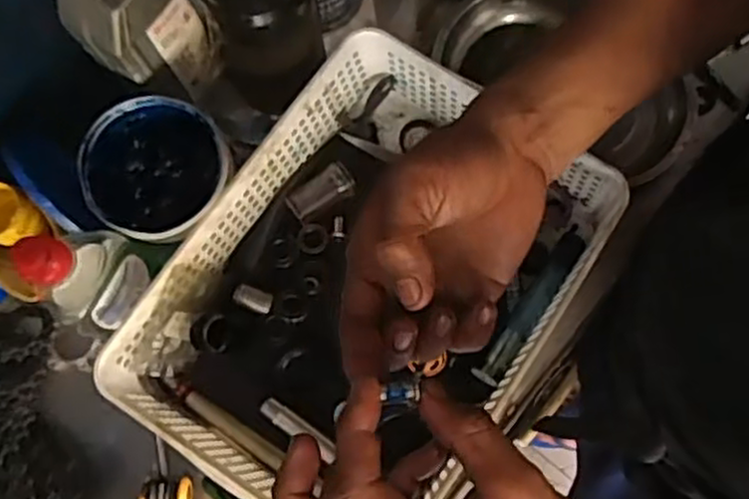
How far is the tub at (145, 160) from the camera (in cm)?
54.7
